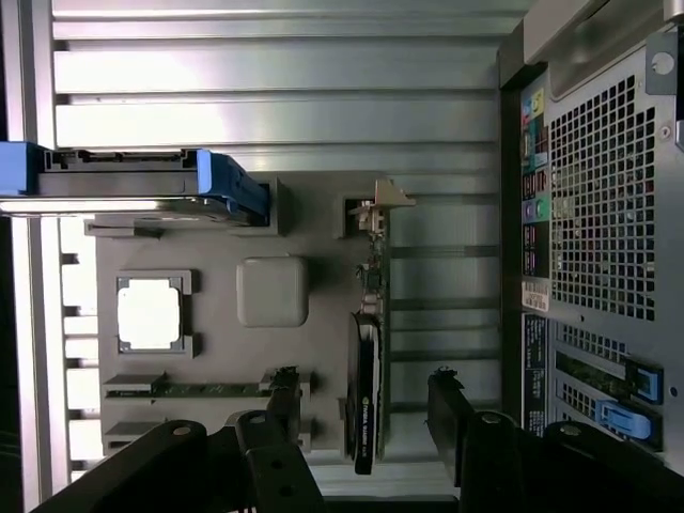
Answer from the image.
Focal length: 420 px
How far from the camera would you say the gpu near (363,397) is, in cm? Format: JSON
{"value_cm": 24.0}

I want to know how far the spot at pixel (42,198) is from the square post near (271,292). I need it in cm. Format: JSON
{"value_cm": 9.6}

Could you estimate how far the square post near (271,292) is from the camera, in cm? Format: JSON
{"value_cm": 17.3}

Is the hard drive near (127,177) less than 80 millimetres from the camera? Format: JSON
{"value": false}

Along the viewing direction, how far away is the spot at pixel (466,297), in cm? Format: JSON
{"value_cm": 31.9}

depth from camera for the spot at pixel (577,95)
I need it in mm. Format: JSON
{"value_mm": 232}

